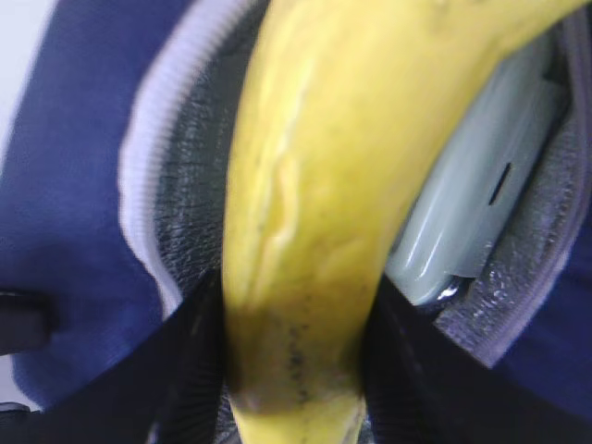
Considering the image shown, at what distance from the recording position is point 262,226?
7.8cm

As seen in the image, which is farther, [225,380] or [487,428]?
[225,380]

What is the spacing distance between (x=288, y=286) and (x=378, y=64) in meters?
0.042

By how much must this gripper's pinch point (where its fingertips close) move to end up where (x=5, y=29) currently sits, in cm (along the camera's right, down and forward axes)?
(-11.8, -9.7, 6.4)

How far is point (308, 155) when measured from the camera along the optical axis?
7.0cm

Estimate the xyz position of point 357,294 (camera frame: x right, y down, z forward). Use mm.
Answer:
(12, 17, 89)

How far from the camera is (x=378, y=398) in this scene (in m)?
0.097

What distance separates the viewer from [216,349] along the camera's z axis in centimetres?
9.8

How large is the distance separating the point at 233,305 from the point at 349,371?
0.032 metres

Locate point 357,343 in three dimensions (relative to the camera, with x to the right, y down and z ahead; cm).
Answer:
(1.3, 3.1, 10.1)

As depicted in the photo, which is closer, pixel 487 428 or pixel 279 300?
pixel 487 428

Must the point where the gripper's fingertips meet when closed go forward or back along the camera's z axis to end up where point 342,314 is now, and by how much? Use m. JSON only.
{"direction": "back", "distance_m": 0.031}

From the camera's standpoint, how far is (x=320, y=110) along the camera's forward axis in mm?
67

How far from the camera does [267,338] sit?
91 mm

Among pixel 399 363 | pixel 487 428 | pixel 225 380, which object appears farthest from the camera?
pixel 225 380

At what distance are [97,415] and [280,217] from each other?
3.8 cm

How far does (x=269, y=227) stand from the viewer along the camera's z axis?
0.254 feet

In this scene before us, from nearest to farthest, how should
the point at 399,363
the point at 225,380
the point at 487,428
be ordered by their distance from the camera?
the point at 487,428 → the point at 399,363 → the point at 225,380

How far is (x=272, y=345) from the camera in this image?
9.2 centimetres

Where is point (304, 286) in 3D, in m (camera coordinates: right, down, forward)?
(0.001, 0.015, 0.084)

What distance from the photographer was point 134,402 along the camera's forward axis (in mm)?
65

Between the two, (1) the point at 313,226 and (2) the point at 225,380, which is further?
(2) the point at 225,380

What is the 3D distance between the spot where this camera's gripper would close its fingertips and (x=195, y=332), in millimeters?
40

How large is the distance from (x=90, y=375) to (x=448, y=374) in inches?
6.90

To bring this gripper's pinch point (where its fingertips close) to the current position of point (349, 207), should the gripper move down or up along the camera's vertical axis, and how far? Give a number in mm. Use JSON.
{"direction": "up", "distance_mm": 25}
